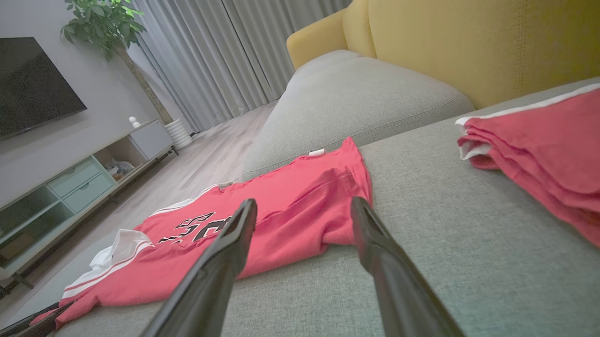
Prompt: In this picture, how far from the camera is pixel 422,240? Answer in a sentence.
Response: The distance between the lens and pixel 422,240 is 16.2 cm.

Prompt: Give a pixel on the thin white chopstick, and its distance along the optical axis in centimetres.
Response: This photo doesn't show any thin white chopstick.

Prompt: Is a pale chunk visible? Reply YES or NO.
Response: NO.

